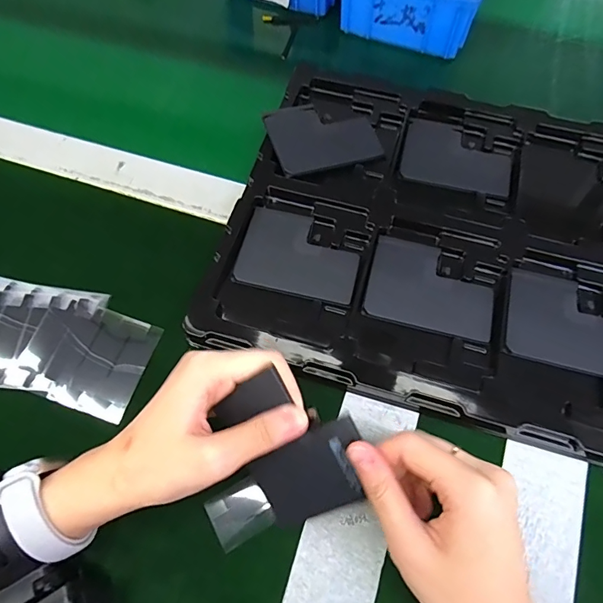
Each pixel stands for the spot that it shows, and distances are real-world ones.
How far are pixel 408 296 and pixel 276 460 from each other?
0.15m

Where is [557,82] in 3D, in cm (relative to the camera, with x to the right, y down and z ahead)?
(25.4, -21.8, 42.8)

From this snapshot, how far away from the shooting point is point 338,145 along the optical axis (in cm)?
37.2

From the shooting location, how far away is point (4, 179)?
38.9 cm

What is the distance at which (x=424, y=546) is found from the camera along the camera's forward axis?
20.5 centimetres

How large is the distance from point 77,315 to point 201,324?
0.10 meters

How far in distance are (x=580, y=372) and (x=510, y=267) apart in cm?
8.6

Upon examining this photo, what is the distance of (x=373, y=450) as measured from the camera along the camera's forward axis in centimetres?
22.4

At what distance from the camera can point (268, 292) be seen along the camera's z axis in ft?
1.04

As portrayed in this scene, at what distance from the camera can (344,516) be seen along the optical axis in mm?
270

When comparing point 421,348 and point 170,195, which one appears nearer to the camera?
point 421,348

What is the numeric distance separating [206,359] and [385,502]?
0.385ft

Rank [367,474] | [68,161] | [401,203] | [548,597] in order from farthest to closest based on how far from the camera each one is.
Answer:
[68,161], [401,203], [548,597], [367,474]

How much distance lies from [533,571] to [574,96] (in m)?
0.42

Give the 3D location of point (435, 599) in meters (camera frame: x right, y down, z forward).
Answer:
(0.063, 0.139, 0.200)

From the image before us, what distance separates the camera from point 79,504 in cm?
21.7

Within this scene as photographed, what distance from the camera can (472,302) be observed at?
314mm

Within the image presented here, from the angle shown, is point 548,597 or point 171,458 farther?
point 548,597

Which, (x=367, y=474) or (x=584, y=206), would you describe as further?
(x=584, y=206)

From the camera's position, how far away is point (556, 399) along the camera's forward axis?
11.17 inches

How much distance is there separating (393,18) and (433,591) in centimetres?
47.4

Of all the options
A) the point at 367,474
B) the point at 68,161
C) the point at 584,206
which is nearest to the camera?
the point at 367,474

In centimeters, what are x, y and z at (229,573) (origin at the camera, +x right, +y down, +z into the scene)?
(-4.3, 16.4, 25.8)
